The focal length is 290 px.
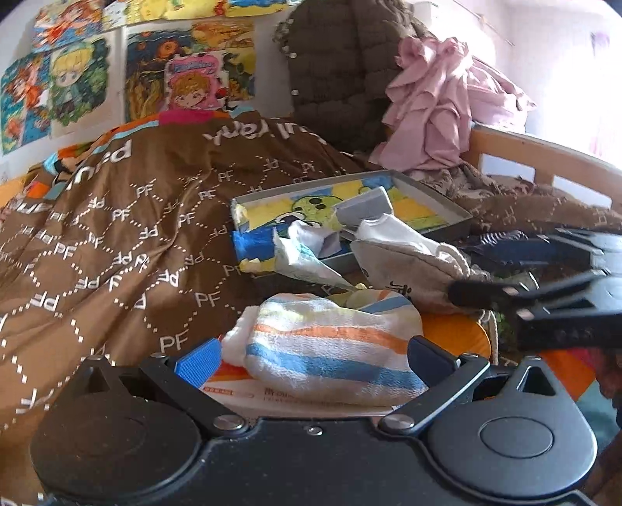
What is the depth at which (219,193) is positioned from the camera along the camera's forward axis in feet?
1.770

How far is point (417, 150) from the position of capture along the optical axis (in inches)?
23.10

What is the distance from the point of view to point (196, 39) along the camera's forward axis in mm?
789

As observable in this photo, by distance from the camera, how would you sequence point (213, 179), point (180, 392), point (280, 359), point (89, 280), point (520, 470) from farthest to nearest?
point (213, 179) > point (89, 280) > point (280, 359) > point (180, 392) > point (520, 470)

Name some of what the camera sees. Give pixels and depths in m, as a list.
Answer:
- brown bed cover (116, 241): 0.380 m
- white box (280, 393): 0.167 m

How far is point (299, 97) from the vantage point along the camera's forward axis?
2.780 feet

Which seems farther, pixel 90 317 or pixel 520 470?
pixel 90 317

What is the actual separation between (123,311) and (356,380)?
0.834 ft

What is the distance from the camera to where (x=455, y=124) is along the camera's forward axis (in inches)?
21.19

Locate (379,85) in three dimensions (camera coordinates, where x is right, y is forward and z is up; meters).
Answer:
(0.181, 0.679, 0.506)

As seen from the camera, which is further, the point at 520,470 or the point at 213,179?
the point at 213,179

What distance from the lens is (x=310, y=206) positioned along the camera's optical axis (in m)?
0.546

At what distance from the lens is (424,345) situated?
0.117 meters

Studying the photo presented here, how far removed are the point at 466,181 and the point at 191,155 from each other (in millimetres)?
595

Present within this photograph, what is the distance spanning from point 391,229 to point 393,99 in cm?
59.8

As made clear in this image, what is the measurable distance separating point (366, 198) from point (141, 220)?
374 millimetres

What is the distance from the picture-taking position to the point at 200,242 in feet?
1.468

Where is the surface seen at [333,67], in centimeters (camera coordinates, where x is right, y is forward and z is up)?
(6.0, 75.0, 62.4)
